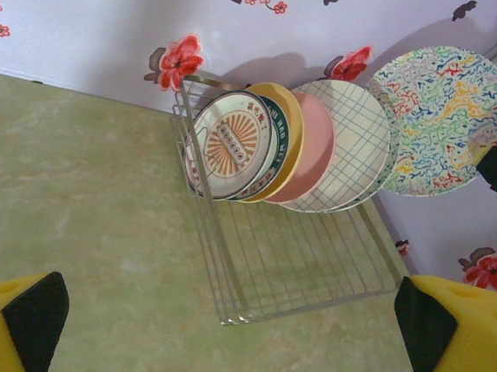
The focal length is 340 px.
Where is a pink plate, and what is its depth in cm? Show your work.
Position in the image: (319, 148)
Opposite edges: (293, 199), (320, 100)
Apparent size = sqrt((320 - 293)**2 + (199 - 100)**2) = 103 px
Actual size ~ 16.8 cm
Distance from the camera = focal length * actual size / apparent size = 340 * 16.8 / 103 = 55.5 cm
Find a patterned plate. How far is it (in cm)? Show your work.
Position in the image: (447, 90)
Opposite edges: (430, 48), (453, 188)
Apparent size = sqrt((453 - 430)**2 + (188 - 48)**2) = 142 px
Actual size ~ 23.3 cm
Distance from the camera = focal length * actual size / apparent size = 340 * 23.3 / 142 = 55.8 cm
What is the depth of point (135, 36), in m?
0.53
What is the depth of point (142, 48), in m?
0.55
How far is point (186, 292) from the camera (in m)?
0.47
